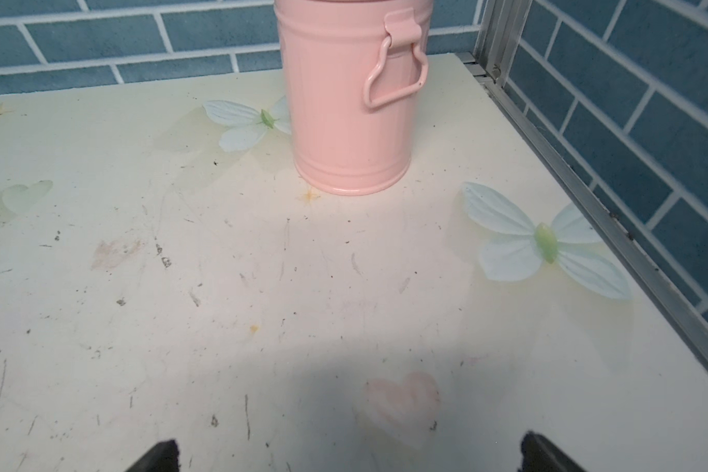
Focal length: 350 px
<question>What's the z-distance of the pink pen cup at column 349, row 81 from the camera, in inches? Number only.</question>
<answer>7.5</answer>
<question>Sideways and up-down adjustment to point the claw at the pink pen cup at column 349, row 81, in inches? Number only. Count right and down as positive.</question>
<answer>0.1, -3.2</answer>
